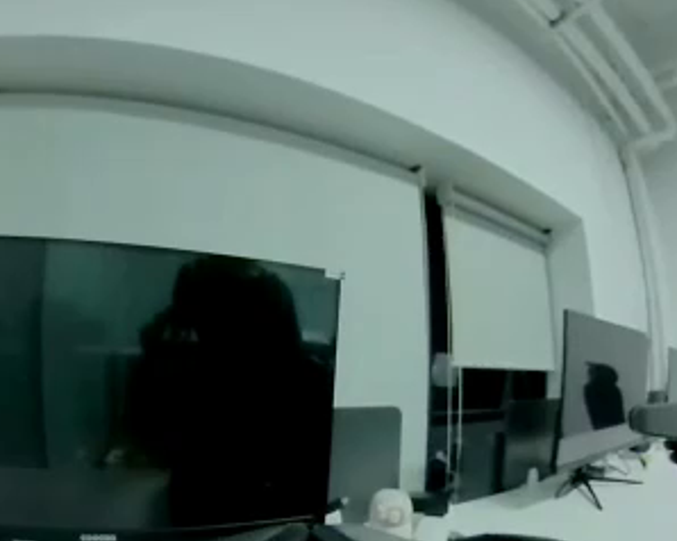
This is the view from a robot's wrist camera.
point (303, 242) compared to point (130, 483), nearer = Point (130, 483).
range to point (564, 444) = 63.4 cm.
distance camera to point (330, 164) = 99.1 cm.
